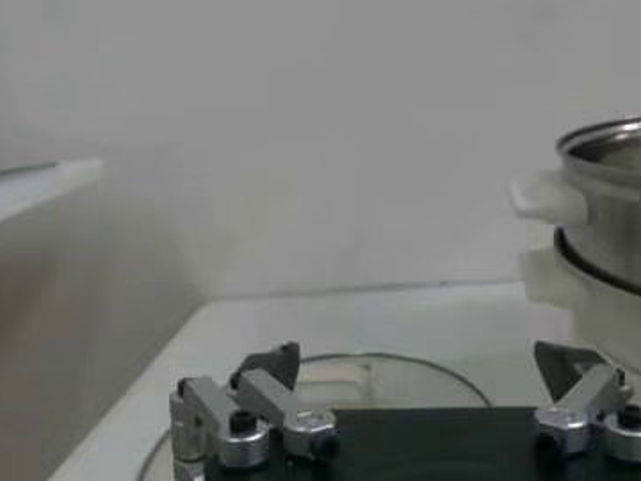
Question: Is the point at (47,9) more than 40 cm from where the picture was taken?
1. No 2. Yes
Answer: 2.

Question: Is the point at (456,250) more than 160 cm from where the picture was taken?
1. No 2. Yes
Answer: 1.

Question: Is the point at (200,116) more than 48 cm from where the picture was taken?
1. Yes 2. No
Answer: 1.

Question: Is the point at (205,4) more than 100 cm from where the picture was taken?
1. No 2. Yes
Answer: 1.

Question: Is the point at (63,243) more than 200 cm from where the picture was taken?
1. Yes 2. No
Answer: 2.

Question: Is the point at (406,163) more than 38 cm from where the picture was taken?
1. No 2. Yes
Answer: 2.

